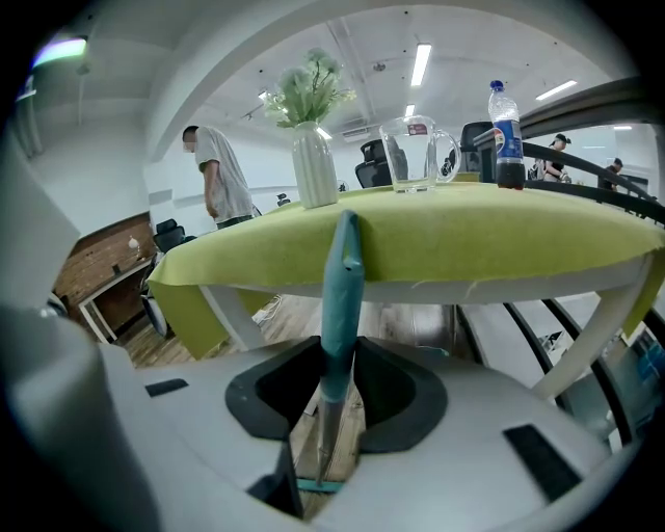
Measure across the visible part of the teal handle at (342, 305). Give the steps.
Physical span ≈ 2.1 cm
Opposite edges: (322, 304), (360, 307)
Apparent span = √((360 − 322)² + (307 − 304)²) = 38 px
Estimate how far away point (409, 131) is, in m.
0.149
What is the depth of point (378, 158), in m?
1.076
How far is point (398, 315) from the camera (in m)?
0.963
